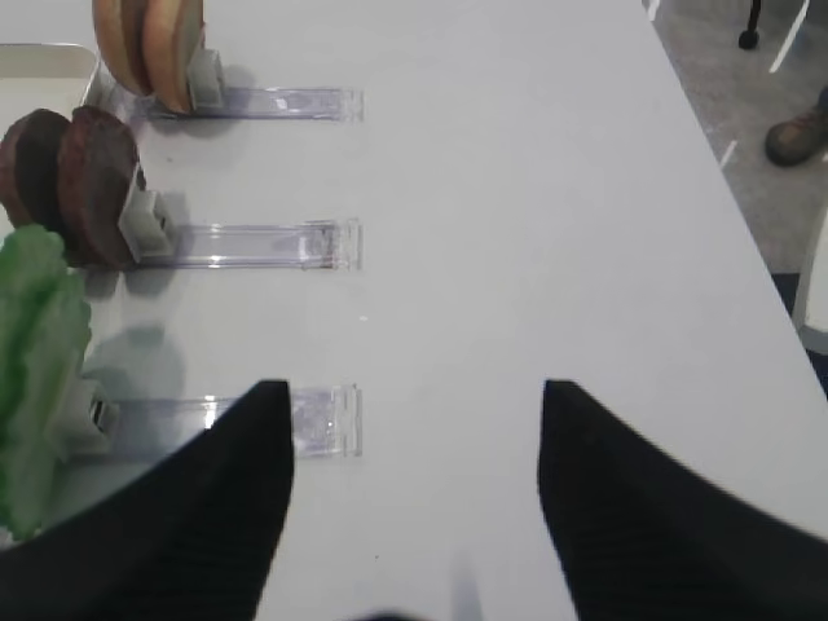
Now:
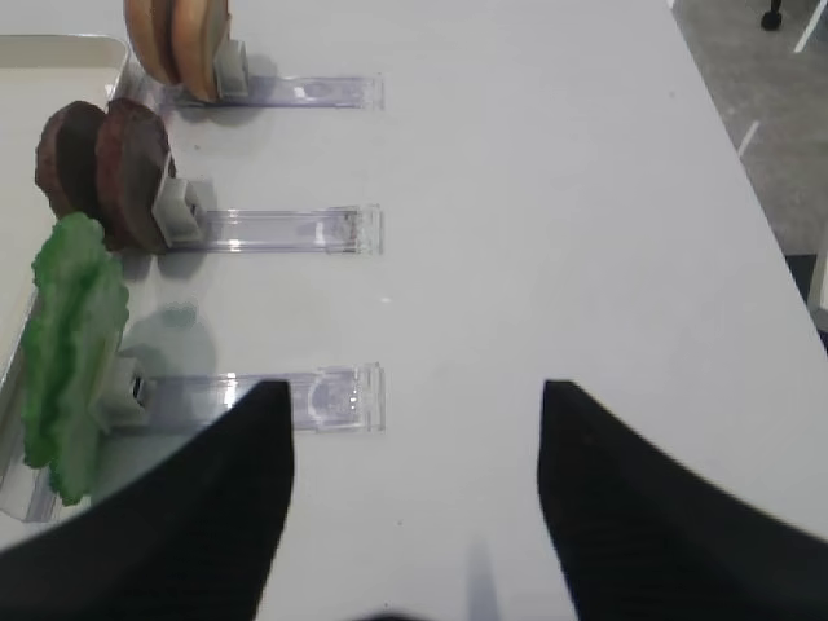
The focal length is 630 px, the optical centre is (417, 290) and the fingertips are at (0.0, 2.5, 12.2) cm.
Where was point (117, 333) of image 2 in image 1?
[76, 353]
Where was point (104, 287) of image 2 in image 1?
[62, 304]
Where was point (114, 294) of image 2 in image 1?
[74, 311]
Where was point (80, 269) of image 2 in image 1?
[36, 284]
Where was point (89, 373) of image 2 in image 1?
[45, 397]
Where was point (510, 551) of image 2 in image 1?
[497, 568]
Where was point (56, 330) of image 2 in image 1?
[6, 350]
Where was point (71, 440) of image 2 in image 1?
[22, 470]
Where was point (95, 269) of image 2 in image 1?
[52, 284]
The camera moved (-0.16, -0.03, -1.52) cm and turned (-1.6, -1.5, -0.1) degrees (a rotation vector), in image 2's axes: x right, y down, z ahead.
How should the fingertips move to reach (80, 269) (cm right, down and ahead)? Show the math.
Match in image 1: (36, 284)
Lens distortion: small
Corrected for the turn = (36, 284) rotated by (1.6, 1.5, 0.1) degrees = (58, 266)
Parallax in x = 58 - 80 = -22 px
Pixels from centre = 58 - 417 = -359 px
Depth = (focal length · move right - pixels from centre · move ahead) / parallax = (630 · (-0.16) - (-359) · (-1.52)) / (-22) = (-100.8 - 545.68) / (-22) = -646.48 / (-22) = 29.4 cm
Right of the camera = (x - centre x) · depth / focal length = (80 - 417) · 29.4 / 630 = -15.7 cm
Down from the camera = (y - centre y) · depth / focal length = (269 - 290) · 29.4 / 630 = -1.0 cm
Offset = (right, down, depth) - fingertips = (-15.7, -1.0, 29.4) - (0.0, 2.5, 12.2) = (-15.7, -3.5, 17.2) cm
Between the fingers? no
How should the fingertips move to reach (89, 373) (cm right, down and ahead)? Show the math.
Match in image 1: (45, 397)
Lens distortion: small
Corrected for the turn = (45, 397) rotated by (1.6, 1.5, 0.1) degrees = (68, 377)
Parallax in x = 68 - 89 = -21 px
Pixels from centre = 68 - 417 = -349 px
Depth = (focal length · move right - pixels from centre · move ahead) / parallax = (630 · (-0.16) - (-349) · (-1.52)) / (-21) = (-100.8 - 530.48) / (-21) = -631.28 / (-21) = 30.1 cm
Right of the camera ≈ -15.5 cm
Down from the camera ≈ 3.9 cm
Offset = (right, down, depth) - fingertips = (-15.5, 3.9, 30.1) - (0.0, 2.5, 12.2) = (-15.5, 1.4, 17.9) cm
Between the fingers? no
